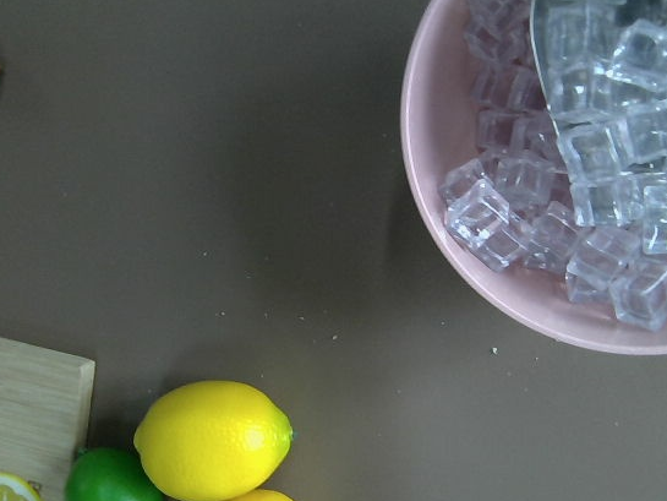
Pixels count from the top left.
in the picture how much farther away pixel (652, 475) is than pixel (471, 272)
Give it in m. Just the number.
0.084
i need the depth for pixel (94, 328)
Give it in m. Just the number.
0.381
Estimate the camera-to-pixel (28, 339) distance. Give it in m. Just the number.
0.389
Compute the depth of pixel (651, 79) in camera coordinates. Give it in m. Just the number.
0.233
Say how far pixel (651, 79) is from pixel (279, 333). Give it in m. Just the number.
0.246
